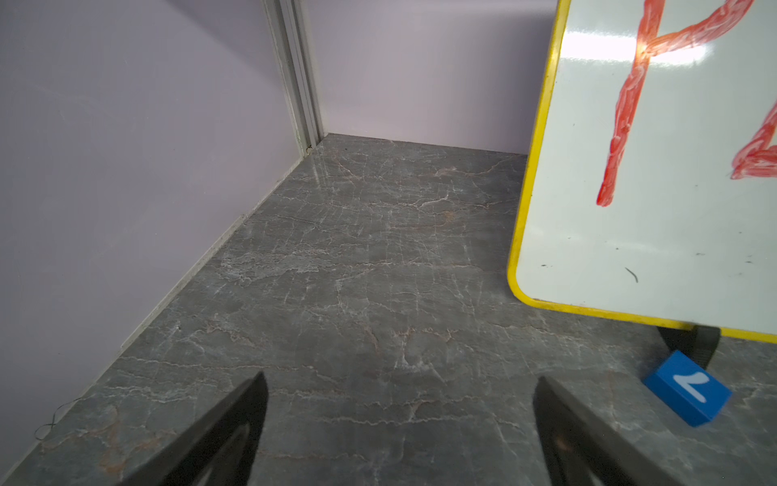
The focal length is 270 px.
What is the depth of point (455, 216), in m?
0.298
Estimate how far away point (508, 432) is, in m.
0.163
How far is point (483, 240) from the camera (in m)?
0.272
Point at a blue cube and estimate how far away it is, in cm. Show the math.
Location: (684, 385)
Opposite edges: (671, 408), (704, 370)
Apparent size = sqrt((704 - 671)^2 + (408 - 370)^2) = 50 px
Physical size ≈ 2.8 cm
Distance from the camera = focal length * physical size / apparent size = 270 * 2.8 / 50 = 15.1 cm
